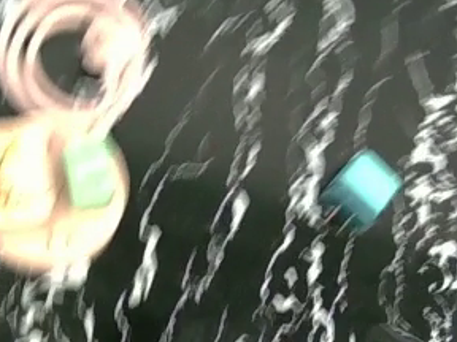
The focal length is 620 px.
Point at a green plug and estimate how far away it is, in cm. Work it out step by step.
Pixel: (88, 160)
Edge pixels: (88, 138), (88, 208)
Apparent size = 208 − 138 = 70 px
True size ≈ 4.2 cm
Distance from the camera = focal length × true size ÷ apparent size = 620 × 4.2 ÷ 70 = 37.2 cm
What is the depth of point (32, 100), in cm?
43.9
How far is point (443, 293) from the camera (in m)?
0.502
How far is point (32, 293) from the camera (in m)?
0.423
